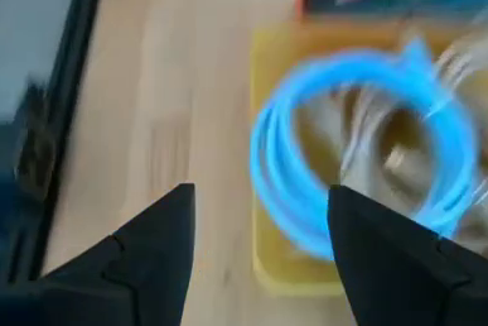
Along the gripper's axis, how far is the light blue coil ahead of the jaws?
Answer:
11.8 centimetres
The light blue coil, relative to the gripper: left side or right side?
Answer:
Right
